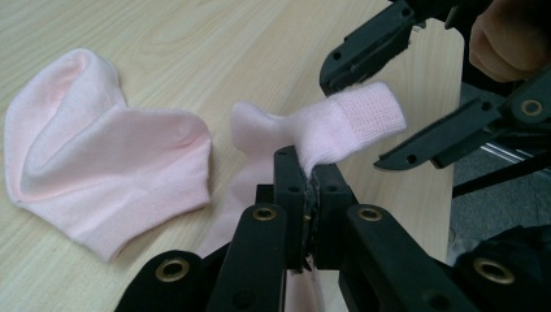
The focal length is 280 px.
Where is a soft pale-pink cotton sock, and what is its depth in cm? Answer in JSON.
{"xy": [105, 160], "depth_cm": 15.5}
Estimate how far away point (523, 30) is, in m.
0.107
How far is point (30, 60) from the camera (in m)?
0.206
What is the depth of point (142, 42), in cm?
23.3
